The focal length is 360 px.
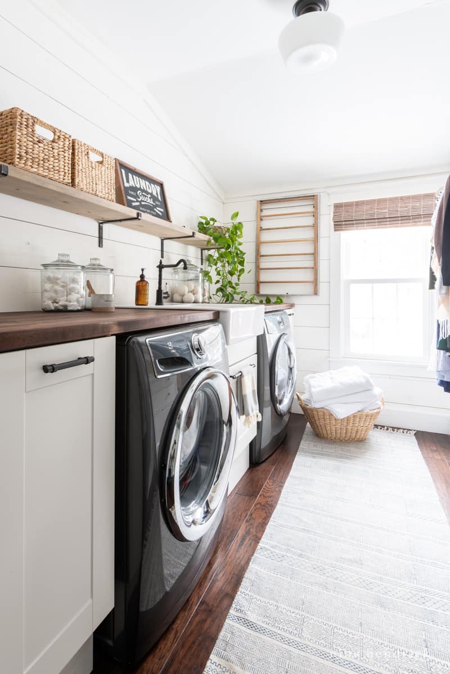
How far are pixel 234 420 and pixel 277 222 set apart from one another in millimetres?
2400

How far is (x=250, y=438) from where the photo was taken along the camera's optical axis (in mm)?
2072

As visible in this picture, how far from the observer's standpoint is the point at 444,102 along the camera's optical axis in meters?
2.23

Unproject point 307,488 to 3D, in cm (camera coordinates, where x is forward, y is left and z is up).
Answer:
(200, -46, -84)

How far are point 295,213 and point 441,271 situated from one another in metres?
1.72

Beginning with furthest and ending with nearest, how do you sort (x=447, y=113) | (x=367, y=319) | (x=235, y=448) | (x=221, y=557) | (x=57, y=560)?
(x=367, y=319), (x=447, y=113), (x=235, y=448), (x=221, y=557), (x=57, y=560)

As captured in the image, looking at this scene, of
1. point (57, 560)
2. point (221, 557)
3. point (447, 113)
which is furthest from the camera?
point (447, 113)

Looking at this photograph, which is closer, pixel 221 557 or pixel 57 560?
pixel 57 560

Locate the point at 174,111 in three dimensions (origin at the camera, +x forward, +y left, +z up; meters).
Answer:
(2.42, 0.34, 1.52)

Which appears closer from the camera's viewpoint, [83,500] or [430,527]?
[83,500]

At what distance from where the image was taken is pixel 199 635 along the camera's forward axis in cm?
111

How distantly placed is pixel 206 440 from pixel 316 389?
1524mm

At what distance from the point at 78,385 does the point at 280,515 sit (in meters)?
1.34

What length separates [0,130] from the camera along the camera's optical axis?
124 cm

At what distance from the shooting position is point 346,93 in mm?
2205

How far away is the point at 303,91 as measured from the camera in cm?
222

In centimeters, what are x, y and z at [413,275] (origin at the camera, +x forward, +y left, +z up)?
(301, -158, 52)

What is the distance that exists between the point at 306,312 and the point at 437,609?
7.74ft

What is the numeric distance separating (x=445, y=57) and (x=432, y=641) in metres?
2.63

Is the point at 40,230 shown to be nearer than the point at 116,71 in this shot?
Yes

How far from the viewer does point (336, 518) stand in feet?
5.68

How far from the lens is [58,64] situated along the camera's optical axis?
1597mm

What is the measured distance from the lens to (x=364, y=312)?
10.5ft
